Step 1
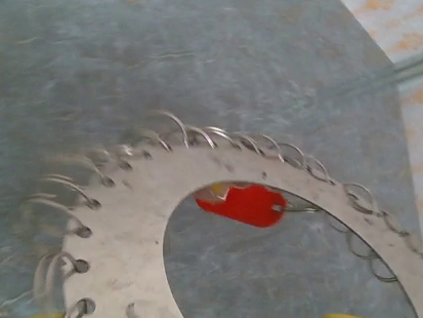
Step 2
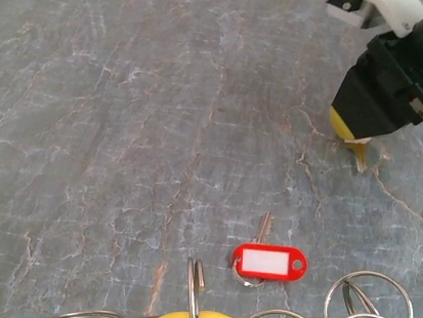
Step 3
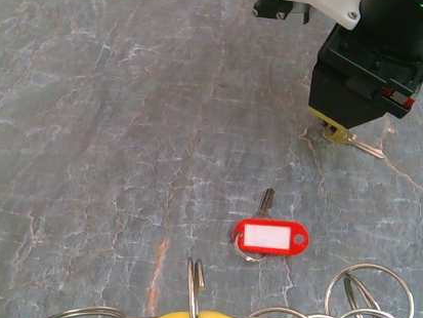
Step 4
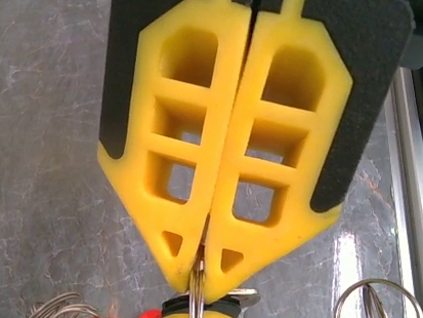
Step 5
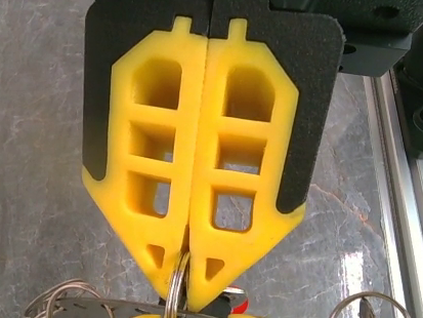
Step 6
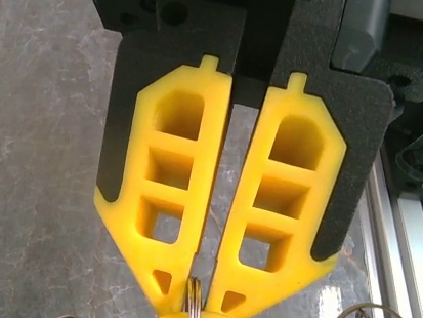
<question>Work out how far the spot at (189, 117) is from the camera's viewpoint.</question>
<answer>0.102 m</answer>
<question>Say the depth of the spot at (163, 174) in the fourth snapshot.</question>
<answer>0.094 m</answer>
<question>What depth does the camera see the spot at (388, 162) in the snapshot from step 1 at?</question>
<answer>0.620 m</answer>
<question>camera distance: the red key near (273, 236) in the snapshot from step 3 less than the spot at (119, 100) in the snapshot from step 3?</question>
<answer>Yep</answer>
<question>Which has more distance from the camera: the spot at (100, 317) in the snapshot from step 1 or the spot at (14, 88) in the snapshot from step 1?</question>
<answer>The spot at (14, 88) in the snapshot from step 1</answer>
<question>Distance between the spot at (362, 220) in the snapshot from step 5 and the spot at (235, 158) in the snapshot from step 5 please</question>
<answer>0.260 m</answer>
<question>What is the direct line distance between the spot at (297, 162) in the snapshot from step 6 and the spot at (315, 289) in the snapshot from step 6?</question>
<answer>0.242 m</answer>
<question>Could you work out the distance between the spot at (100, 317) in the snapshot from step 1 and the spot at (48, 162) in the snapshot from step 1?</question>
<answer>0.135 m</answer>
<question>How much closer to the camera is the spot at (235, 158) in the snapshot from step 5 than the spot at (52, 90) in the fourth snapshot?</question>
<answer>0.245 m</answer>
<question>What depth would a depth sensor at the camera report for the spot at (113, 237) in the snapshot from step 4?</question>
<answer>0.280 m</answer>
